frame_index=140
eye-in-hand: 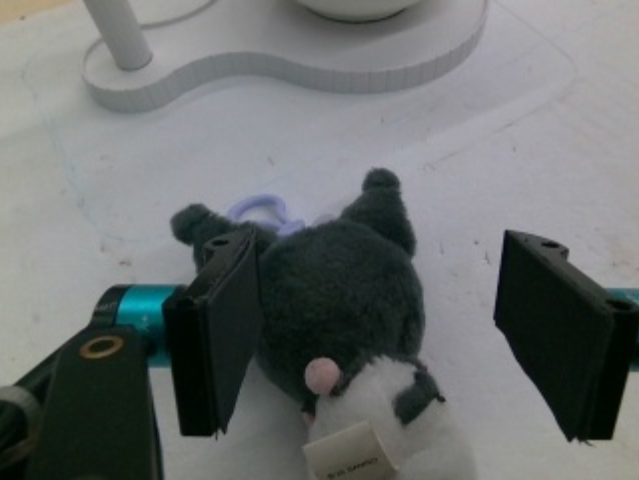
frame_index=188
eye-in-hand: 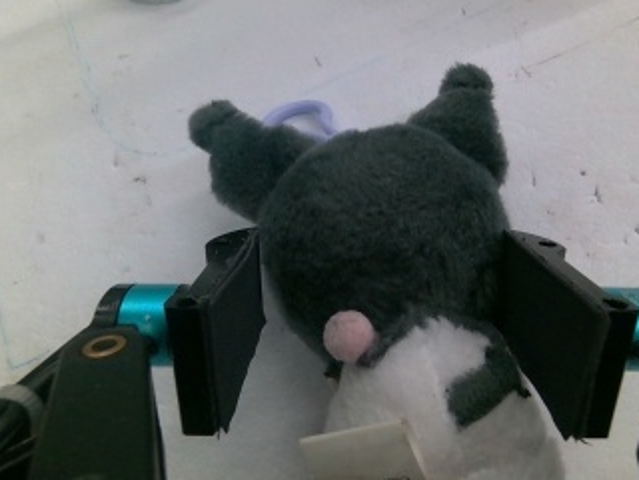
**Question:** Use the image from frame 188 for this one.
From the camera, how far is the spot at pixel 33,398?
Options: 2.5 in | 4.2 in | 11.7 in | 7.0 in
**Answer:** 2.5 in

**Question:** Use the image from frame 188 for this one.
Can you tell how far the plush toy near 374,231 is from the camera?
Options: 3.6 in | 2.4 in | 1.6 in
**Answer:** 3.6 in

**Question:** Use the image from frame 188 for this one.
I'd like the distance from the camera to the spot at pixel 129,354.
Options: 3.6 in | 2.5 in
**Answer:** 2.5 in

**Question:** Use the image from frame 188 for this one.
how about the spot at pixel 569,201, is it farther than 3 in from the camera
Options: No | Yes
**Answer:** Yes

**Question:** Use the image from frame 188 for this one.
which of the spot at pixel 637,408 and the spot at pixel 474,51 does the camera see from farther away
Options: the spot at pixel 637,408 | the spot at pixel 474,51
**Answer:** the spot at pixel 474,51

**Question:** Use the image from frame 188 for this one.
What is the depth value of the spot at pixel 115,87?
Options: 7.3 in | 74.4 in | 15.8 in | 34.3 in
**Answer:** 7.3 in

